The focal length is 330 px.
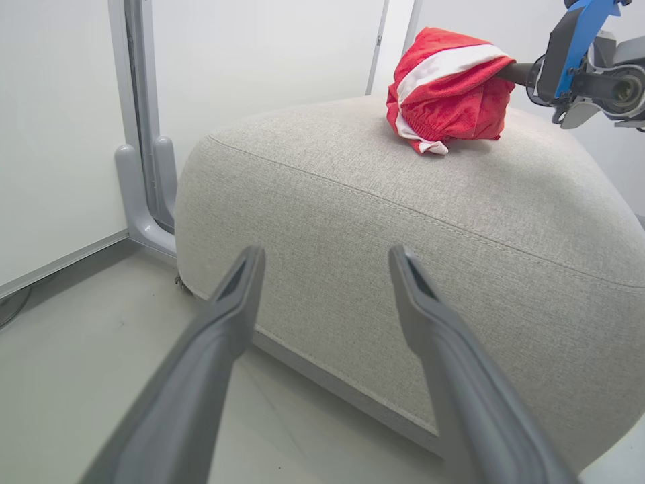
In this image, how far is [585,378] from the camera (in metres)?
0.241

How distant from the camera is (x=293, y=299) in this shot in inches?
14.52

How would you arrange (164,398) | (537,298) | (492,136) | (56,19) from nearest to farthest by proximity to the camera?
(164,398), (537,298), (492,136), (56,19)

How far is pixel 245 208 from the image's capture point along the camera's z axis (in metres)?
0.360

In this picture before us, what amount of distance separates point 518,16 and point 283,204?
126.9cm

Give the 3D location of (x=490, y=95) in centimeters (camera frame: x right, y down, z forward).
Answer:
(18.3, -16.0, 34.0)

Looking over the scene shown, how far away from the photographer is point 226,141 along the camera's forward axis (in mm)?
389

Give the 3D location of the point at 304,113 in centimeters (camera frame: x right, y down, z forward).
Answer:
(-2.4, -17.6, 44.3)

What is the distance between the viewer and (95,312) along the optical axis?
0.564 metres

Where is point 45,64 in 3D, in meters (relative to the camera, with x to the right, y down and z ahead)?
(-0.372, -0.237, 0.427)

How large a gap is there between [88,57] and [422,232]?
0.538 m

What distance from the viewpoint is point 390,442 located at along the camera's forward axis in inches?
17.28

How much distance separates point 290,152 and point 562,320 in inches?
11.49

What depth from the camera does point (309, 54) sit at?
0.939 metres

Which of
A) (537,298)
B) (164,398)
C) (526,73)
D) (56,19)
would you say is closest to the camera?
(164,398)

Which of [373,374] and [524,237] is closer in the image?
[524,237]

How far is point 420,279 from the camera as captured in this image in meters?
0.085

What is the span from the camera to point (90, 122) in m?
0.509

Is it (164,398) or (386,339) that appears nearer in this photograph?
(164,398)

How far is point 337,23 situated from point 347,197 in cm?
95.3

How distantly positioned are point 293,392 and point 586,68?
0.512 m

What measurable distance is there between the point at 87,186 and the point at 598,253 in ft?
2.257

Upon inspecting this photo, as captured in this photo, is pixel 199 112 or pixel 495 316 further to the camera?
pixel 199 112
